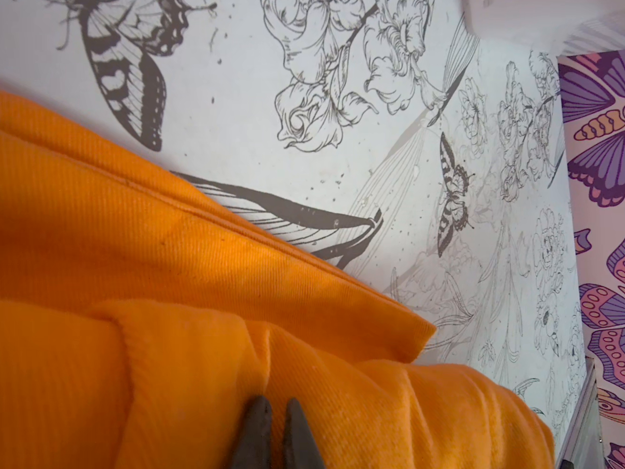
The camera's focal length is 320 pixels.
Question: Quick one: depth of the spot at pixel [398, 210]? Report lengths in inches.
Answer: The camera is 8.6 in from the spot at pixel [398, 210].

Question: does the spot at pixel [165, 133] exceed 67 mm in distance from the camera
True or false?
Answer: true

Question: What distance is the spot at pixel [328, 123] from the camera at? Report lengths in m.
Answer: Roughly 0.173 m from the viewpoint.

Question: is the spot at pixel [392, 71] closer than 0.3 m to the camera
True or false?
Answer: true

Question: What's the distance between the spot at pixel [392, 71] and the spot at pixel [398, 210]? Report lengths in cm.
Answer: ~8.4 cm

